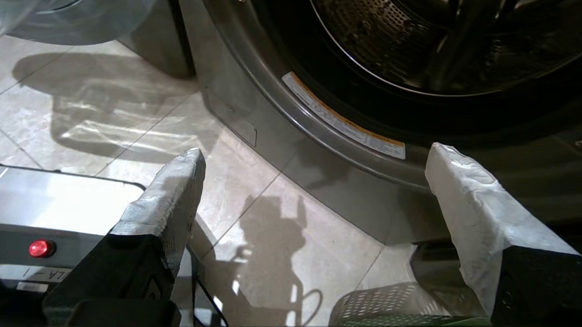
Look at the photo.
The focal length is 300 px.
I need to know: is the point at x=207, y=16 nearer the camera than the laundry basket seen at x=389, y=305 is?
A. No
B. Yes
B.
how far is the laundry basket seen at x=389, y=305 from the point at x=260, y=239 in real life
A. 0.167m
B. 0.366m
B.
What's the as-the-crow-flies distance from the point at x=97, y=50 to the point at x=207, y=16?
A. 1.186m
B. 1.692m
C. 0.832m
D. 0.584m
D.
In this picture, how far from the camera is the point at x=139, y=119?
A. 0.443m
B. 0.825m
B.
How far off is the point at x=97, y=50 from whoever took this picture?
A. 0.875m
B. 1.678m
A.
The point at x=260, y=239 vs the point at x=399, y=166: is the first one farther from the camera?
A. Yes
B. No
A.
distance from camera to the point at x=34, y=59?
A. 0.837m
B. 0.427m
A.
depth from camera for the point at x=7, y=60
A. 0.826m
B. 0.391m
A.
